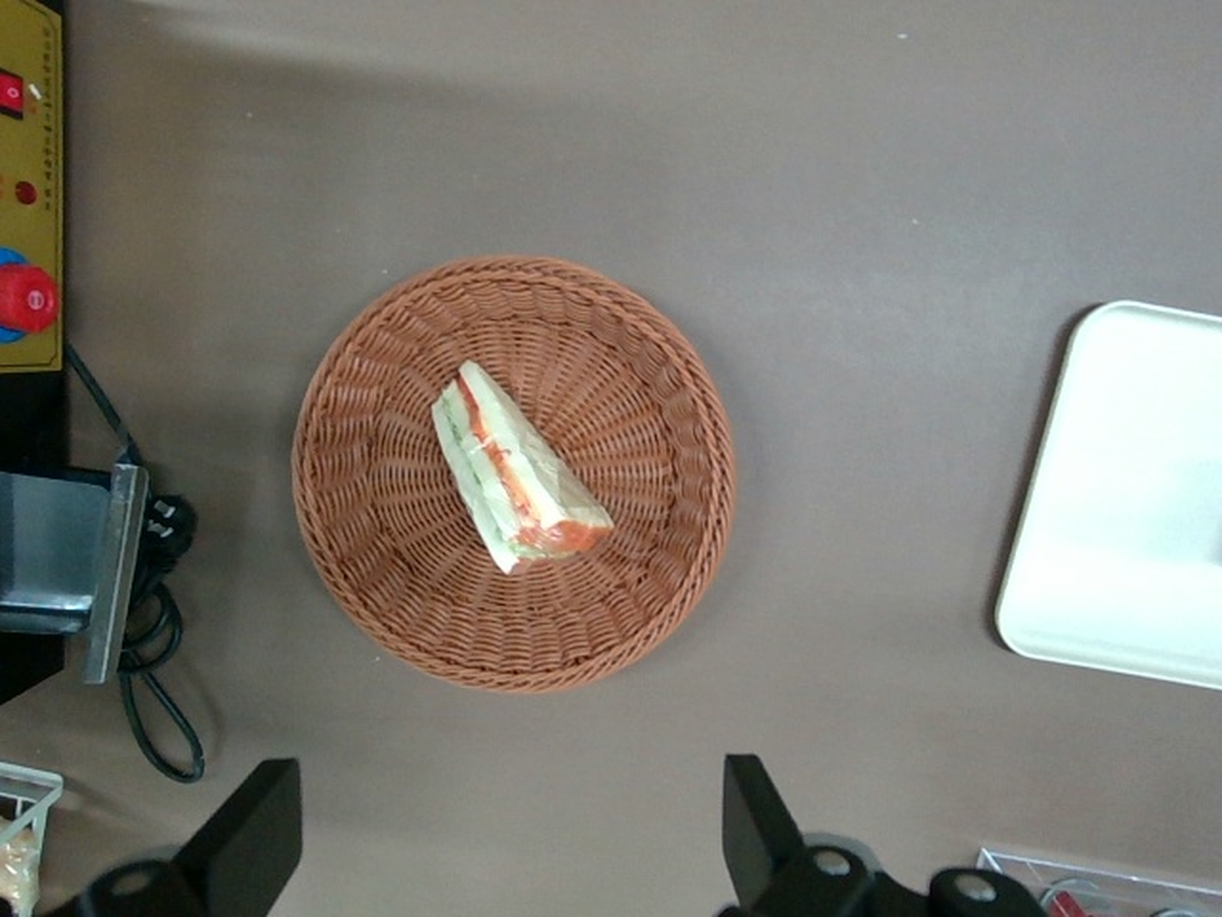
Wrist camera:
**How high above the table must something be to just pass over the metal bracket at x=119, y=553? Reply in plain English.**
It reaches 0.096 metres.

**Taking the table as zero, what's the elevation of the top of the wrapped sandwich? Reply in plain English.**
It reaches 0.111 metres.

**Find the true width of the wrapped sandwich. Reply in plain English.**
Maybe 0.064 metres.

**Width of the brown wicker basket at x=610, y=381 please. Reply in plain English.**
0.290 metres, roughly.

